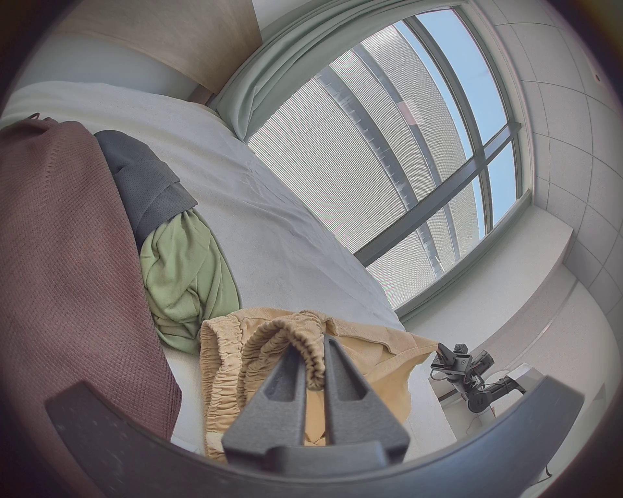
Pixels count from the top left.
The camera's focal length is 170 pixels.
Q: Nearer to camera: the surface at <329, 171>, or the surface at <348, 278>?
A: The surface at <348, 278>
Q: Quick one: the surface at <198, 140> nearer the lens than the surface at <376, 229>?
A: Yes
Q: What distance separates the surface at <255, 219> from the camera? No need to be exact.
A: 355 millimetres
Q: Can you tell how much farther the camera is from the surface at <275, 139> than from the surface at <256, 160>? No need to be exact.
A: 131 millimetres
